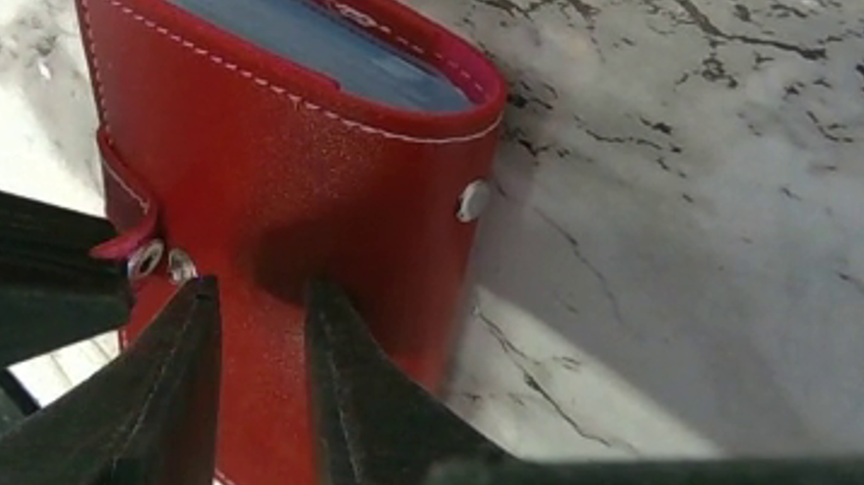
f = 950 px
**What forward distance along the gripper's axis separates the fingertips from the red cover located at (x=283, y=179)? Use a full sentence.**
In the gripper's forward direction, the gap from the tips to the red cover located at (x=283, y=179) measures 0.3 inches.

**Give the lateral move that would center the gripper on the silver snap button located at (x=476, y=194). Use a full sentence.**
The sideways correction needed to align the end effector with the silver snap button located at (x=476, y=194) is 1.2 inches to the right.

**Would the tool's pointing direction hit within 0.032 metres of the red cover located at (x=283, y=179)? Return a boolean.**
true

